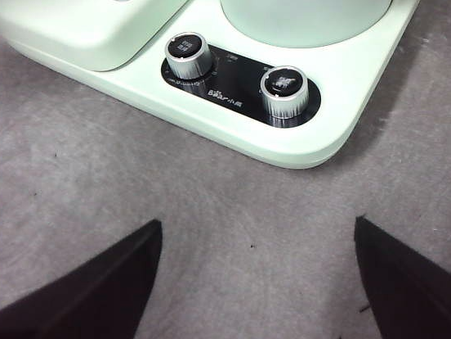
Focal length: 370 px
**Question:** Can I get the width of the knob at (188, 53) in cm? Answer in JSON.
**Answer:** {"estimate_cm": 3.2}

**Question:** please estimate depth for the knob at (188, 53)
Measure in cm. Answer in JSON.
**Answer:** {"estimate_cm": 28.2}

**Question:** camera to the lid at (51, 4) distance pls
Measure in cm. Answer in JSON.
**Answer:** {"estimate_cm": 31.1}

